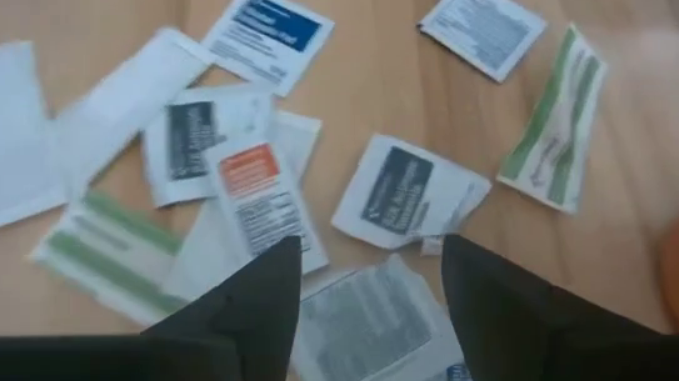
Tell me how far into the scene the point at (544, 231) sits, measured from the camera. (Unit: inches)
about 6.7in
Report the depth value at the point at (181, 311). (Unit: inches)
about 2.5in
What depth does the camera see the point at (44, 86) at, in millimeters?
about 179mm
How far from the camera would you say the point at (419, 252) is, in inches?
about 6.4in
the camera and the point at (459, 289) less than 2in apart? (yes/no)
no
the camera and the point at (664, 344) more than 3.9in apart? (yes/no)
no
